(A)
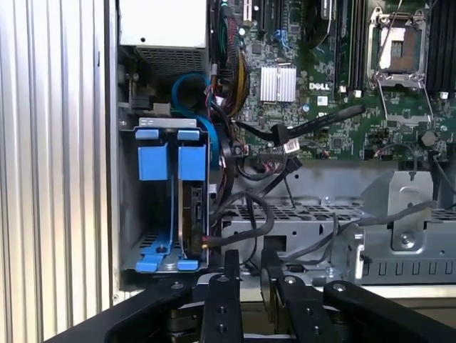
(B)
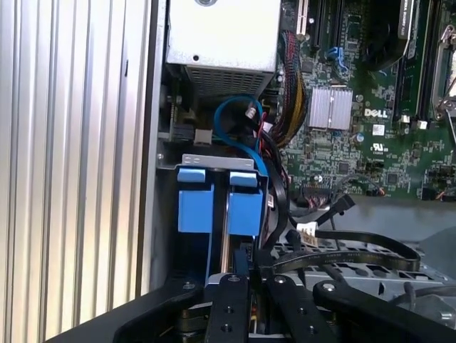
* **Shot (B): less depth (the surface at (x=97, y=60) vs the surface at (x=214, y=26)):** surface at (x=214, y=26)
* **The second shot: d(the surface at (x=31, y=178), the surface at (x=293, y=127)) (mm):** 296
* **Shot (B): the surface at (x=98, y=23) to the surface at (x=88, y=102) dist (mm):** 87
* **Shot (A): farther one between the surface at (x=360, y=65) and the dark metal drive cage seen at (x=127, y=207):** surface at (x=360, y=65)
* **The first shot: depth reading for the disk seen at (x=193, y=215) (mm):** 230
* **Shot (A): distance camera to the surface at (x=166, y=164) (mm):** 221
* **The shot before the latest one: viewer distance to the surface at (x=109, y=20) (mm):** 194
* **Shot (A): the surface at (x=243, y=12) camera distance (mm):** 338
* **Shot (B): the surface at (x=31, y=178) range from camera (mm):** 319
